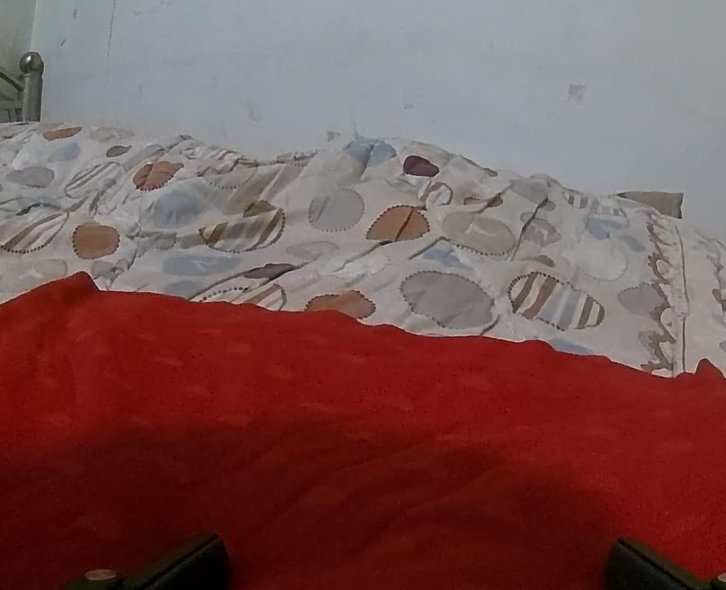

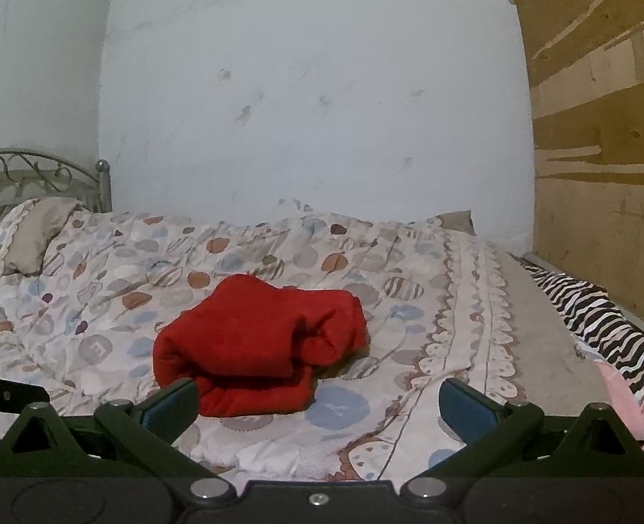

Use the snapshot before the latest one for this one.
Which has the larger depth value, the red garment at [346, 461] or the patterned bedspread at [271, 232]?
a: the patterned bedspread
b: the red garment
a
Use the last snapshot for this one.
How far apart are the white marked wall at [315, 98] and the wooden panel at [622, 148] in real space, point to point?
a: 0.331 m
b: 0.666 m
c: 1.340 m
c
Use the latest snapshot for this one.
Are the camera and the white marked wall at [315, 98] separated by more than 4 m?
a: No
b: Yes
a
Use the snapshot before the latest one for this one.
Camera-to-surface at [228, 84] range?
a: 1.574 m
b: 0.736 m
a
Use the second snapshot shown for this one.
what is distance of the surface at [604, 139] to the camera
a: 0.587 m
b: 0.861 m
b
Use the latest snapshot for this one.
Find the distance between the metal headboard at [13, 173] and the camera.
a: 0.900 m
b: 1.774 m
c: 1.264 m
c
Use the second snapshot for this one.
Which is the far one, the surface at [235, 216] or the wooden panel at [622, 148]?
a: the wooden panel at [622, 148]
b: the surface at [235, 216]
b
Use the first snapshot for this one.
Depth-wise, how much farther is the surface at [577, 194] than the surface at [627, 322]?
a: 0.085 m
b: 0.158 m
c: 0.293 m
c
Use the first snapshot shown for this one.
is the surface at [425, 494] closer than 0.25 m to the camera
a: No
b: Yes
b
